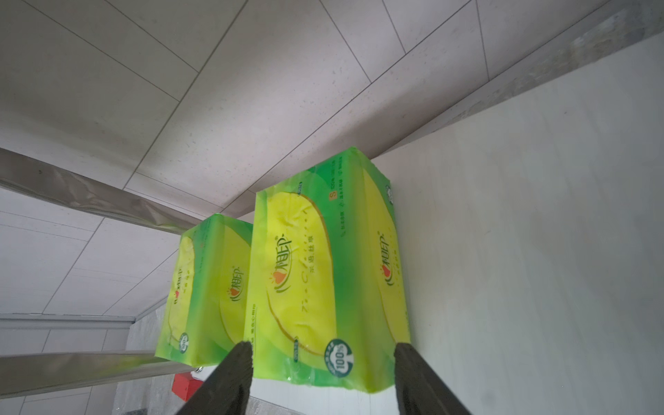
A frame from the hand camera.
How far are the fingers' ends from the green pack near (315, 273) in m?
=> 0.045 metres
